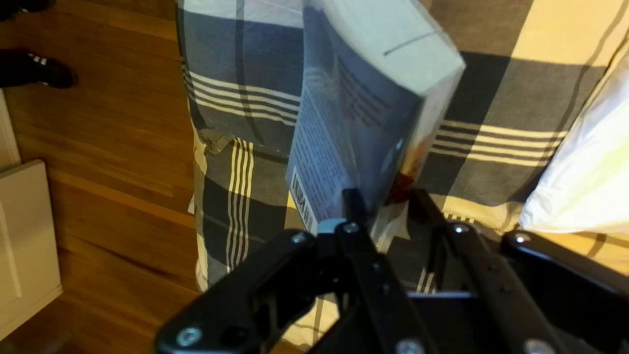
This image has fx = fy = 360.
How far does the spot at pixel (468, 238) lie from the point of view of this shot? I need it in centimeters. 12 cm
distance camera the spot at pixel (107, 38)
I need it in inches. 50 in
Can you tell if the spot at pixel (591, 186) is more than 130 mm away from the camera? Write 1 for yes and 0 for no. 1
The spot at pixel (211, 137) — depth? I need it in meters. 0.51 m
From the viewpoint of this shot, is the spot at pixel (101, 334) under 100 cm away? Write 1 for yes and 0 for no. 0
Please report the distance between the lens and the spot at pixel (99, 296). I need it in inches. 80 in
